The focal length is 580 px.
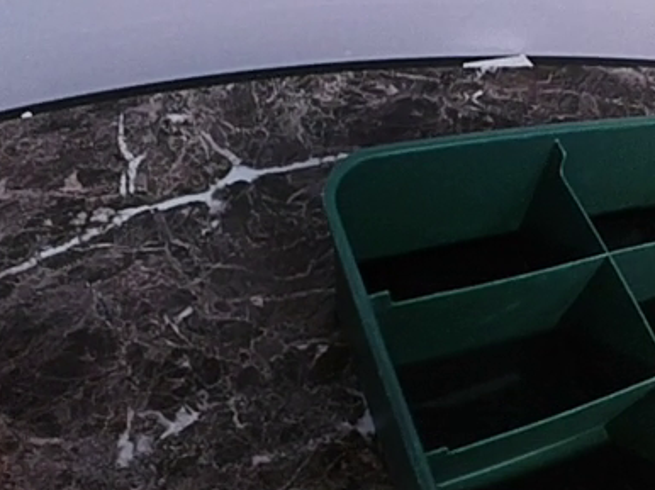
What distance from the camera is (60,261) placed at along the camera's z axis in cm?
30.0

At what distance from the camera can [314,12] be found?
1.244 ft

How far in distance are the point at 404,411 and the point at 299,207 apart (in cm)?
17.2

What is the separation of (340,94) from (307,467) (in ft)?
0.799

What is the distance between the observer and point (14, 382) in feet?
0.850

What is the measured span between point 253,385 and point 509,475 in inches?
4.93

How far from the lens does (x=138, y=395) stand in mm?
260

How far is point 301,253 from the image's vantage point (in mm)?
310

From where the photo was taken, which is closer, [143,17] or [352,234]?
[352,234]

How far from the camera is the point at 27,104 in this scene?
0.381 m

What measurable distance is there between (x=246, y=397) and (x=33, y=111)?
0.851 ft

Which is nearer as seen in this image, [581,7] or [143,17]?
[143,17]

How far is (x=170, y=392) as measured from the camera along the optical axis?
0.262m

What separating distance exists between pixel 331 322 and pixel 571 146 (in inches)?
5.72

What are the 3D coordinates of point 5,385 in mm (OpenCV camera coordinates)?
(-163, 68, 258)

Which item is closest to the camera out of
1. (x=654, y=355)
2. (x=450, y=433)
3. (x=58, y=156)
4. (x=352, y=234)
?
(x=654, y=355)

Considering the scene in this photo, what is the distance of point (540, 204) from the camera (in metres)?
0.281

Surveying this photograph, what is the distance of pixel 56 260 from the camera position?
30.1 cm

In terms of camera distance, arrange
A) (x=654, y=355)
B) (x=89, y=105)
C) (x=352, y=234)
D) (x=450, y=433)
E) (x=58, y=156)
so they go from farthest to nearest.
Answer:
(x=89, y=105) → (x=58, y=156) → (x=352, y=234) → (x=450, y=433) → (x=654, y=355)

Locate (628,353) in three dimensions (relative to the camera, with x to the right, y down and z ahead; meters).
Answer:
(0.132, 0.047, 0.229)

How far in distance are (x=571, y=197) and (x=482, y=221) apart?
0.052 metres

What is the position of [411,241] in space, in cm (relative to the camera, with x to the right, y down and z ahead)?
(4.2, -0.2, 29.1)

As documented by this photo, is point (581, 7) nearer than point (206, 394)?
No
